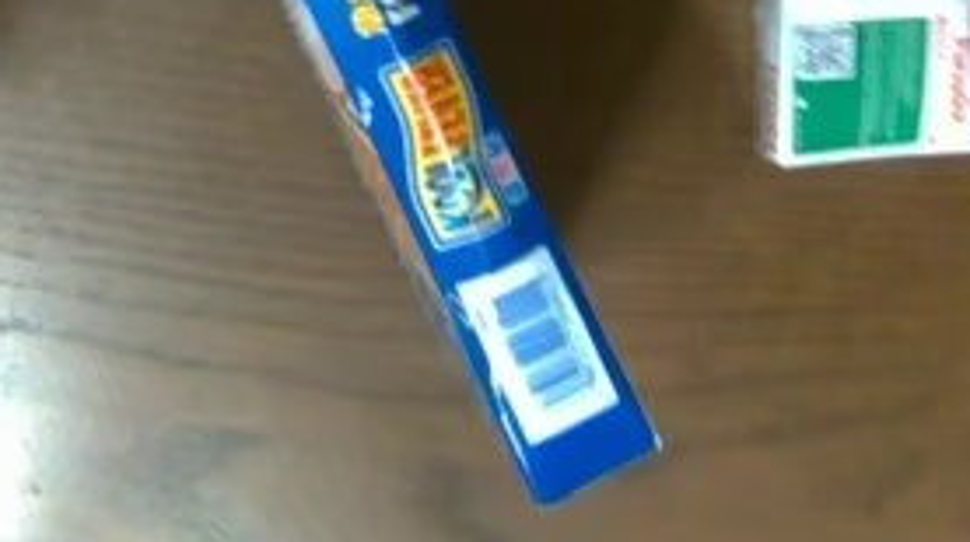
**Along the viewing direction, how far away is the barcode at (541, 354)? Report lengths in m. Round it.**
0.21 m

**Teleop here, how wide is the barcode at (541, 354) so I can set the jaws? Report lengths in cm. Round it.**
2 cm

